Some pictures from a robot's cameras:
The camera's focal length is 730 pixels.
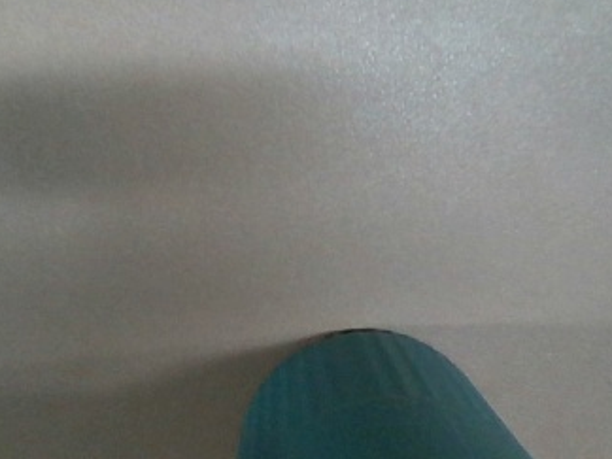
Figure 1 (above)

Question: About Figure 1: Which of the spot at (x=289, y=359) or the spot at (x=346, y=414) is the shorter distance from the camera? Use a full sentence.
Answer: In the depth comparison of the spot at (x=289, y=359) and the spot at (x=346, y=414), the closer one is the spot at (x=346, y=414).

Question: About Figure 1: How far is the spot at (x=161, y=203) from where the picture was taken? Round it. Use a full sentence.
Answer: The spot at (x=161, y=203) appears at a camera distance of 20 cm.

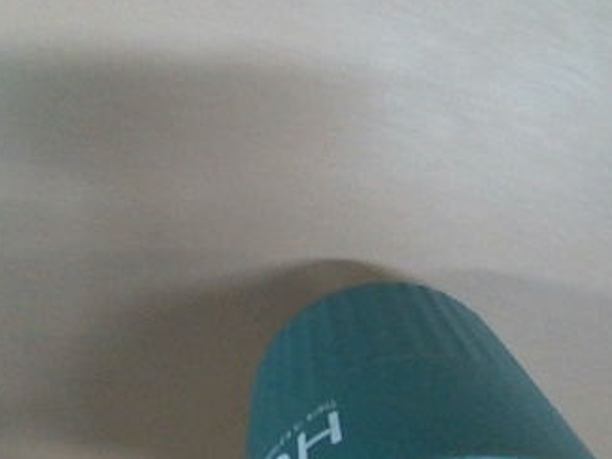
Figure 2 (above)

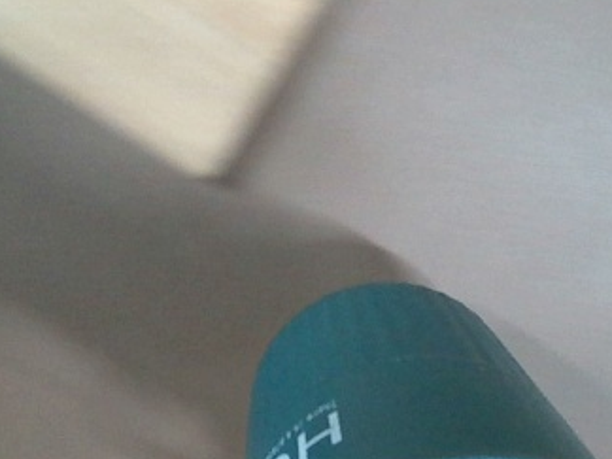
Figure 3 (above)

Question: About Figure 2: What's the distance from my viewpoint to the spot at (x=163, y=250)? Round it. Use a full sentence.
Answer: The z-distance from the camera to the spot at (x=163, y=250) is 23 cm.

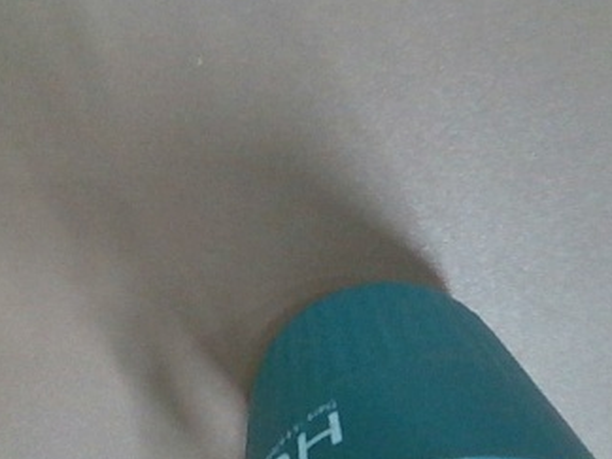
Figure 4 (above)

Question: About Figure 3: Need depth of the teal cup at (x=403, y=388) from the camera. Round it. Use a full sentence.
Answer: In camera coordinates, the teal cup at (x=403, y=388) has a depth of 13 cm.

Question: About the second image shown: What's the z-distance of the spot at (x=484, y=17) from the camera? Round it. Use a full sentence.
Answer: Measured from the camera, the spot at (x=484, y=17) is 22 cm away.

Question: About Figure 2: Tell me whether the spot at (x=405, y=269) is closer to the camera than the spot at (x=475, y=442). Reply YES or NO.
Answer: NO.

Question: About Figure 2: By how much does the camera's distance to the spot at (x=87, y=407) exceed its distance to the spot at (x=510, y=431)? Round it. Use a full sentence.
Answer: Along the optical axis, the spot at (x=87, y=407) is offset behind the spot at (x=510, y=431) by 12 cm.

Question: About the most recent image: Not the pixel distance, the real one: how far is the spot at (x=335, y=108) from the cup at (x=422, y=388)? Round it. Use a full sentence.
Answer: A straight line from the spot at (x=335, y=108) to the cup at (x=422, y=388) would be 10 cm long.

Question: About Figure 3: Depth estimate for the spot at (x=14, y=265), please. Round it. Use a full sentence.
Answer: Seen from the camera, the spot at (x=14, y=265) lies at a depth of 26 cm.

